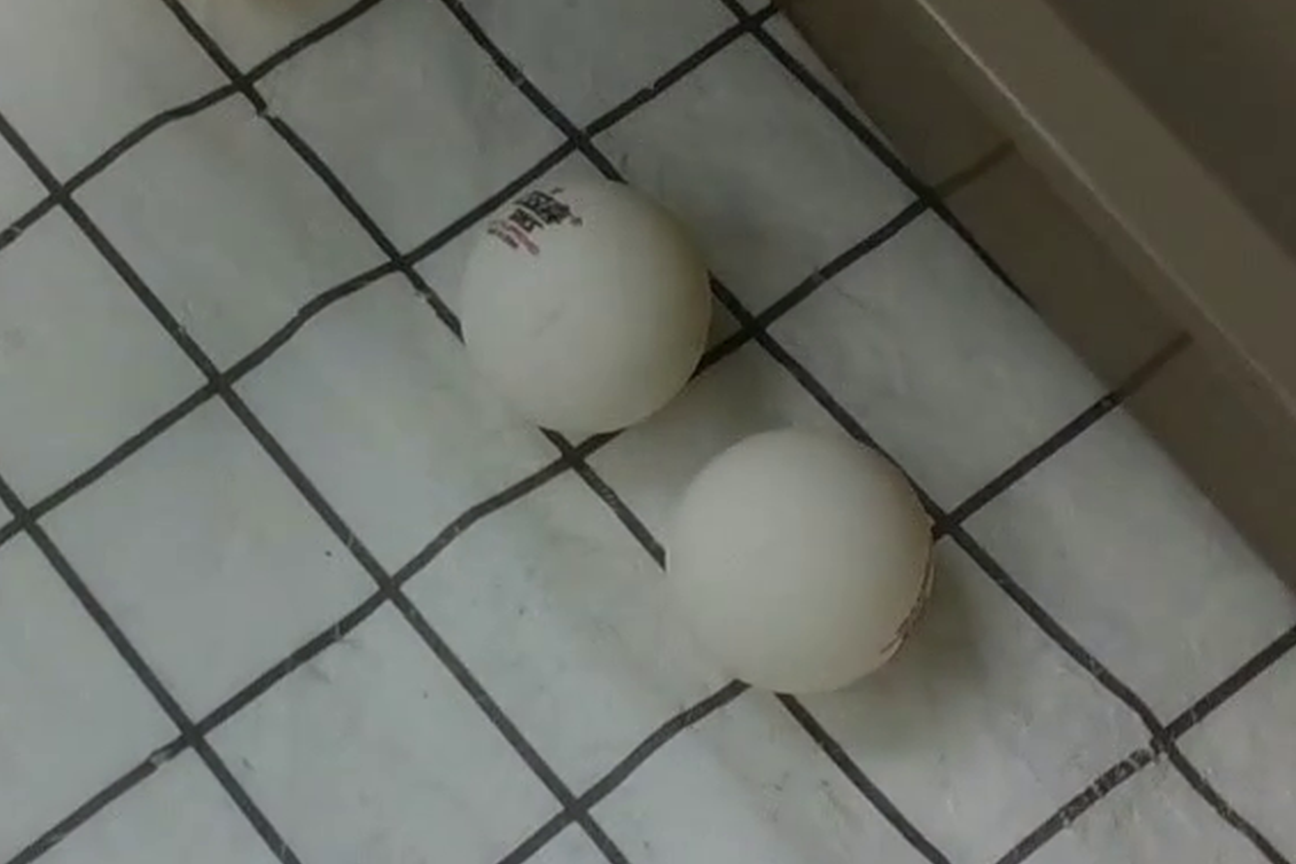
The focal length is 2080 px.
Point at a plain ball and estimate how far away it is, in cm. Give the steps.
Pixel: (794, 532)
Opposite edges: (740, 676), (857, 442)
Size in the image = sqrt((857 - 740)**2 + (676 - 442)**2) = 262 px
Actual size ~ 3.9 cm
Depth = focal length * actual size / size in the image = 2080 * 3.9 / 262 = 31.0 cm
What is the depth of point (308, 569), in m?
0.339
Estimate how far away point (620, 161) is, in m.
0.366
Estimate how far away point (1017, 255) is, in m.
0.342
